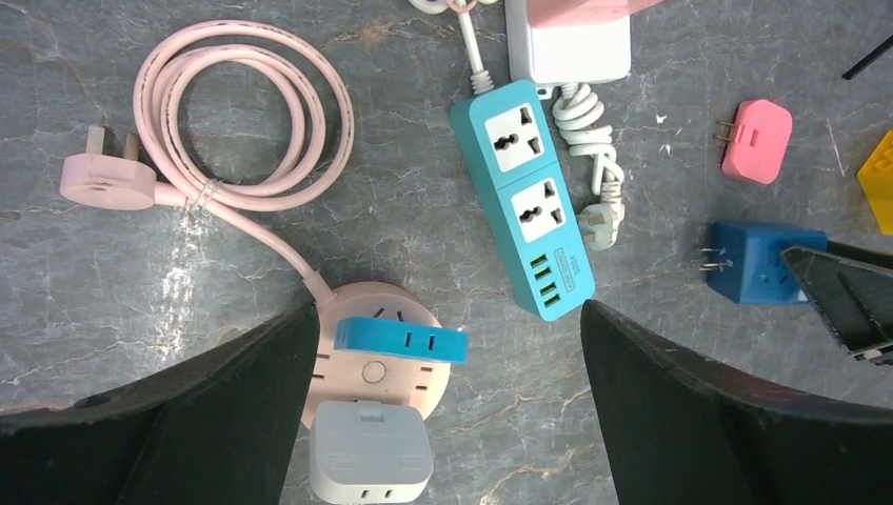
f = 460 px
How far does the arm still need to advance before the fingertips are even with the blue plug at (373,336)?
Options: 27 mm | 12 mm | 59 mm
27 mm
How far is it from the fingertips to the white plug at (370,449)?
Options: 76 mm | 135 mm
135 mm
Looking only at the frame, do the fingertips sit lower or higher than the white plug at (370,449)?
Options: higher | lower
higher
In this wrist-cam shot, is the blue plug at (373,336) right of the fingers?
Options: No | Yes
No
